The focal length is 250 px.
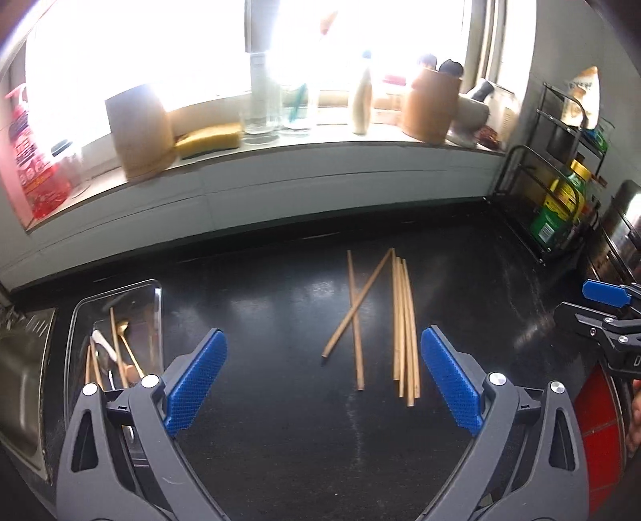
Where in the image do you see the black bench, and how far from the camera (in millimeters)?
(281, 401), 258 millimeters

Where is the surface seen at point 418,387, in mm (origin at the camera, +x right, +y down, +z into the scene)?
(125, 163, 267)

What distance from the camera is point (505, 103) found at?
13.98 inches

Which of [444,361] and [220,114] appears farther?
[220,114]

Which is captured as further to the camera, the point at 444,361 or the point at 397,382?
the point at 397,382

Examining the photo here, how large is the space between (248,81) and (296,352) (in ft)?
1.367

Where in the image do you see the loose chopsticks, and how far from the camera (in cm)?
(405,329), 32.7 cm

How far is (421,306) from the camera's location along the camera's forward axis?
356mm

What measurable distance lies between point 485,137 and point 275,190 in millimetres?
488

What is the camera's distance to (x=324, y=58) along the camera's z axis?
314 millimetres

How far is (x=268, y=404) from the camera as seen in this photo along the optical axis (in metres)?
0.254

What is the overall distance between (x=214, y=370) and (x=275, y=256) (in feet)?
1.083

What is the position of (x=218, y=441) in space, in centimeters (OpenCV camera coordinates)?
(-12.2, 21.4, 21.4)

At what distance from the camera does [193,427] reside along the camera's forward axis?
0.221 meters

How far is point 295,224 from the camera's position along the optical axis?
1.394 feet

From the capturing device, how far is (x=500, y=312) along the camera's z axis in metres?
0.345

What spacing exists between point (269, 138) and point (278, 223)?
0.146m

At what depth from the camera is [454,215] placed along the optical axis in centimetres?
52.3
